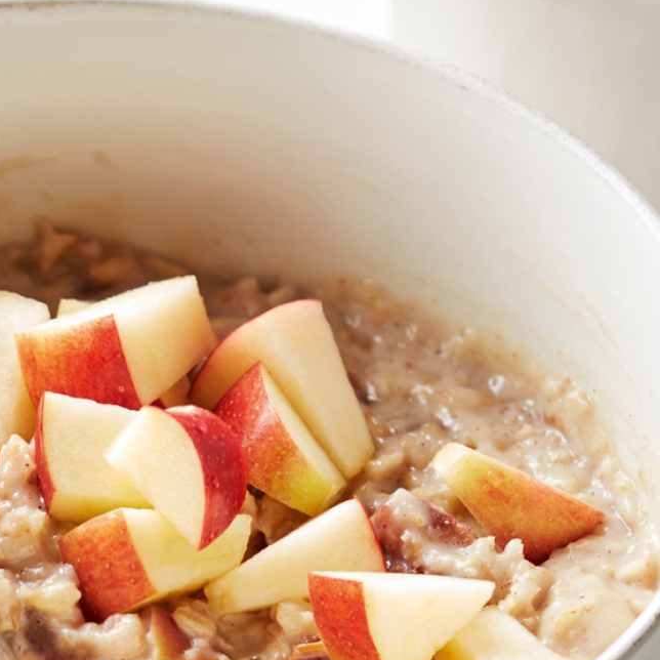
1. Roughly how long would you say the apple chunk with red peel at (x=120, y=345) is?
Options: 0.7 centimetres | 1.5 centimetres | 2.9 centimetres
2.9 centimetres
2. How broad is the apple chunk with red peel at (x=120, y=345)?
1.7 centimetres
